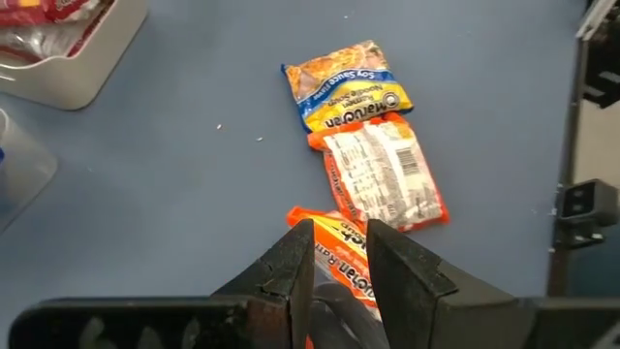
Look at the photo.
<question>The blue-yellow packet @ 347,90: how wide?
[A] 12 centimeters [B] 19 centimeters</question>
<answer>[A]</answer>
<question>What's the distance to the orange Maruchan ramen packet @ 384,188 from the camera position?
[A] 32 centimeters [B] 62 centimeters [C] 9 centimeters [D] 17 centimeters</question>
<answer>[A]</answer>
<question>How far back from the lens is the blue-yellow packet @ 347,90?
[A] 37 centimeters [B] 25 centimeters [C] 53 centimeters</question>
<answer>[A]</answer>
